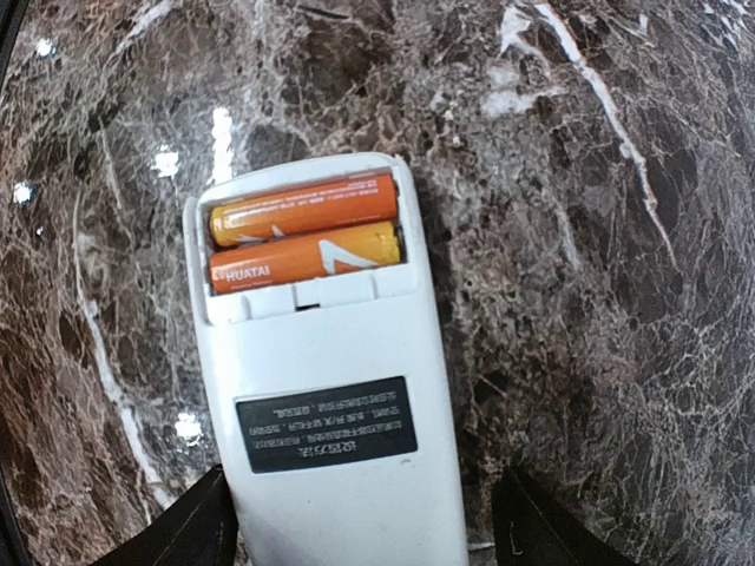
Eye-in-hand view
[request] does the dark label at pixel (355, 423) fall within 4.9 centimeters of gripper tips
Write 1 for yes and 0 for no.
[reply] 1
